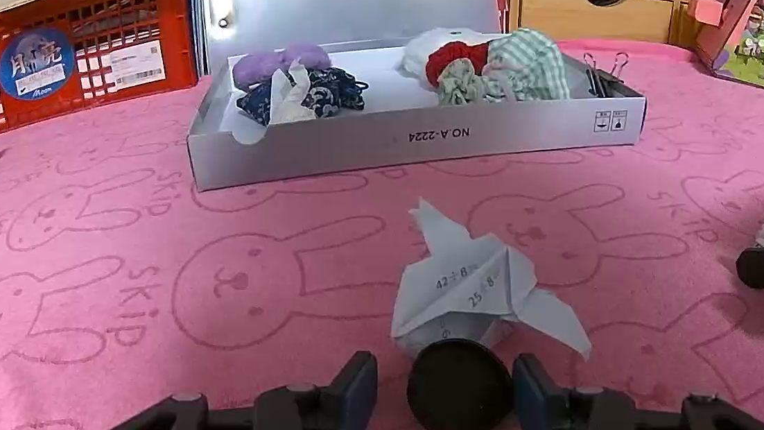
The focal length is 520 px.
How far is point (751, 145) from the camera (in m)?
0.374
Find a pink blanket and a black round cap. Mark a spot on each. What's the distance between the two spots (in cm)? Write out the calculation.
Pink blanket: at (70, 286), depth ≈ 20.3 cm
Black round cap: at (459, 385), depth ≈ 14.4 cm
Offset in the image plane ≈ 18.7 cm
Depth offset = 20.3 − 14.4 = 5.9 cm
Distance = √(offset in the image plane² + depth offset²) = √(18.7² + 5.9²) = 19.6 cm
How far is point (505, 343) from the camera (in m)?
0.186
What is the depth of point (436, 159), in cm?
31.0
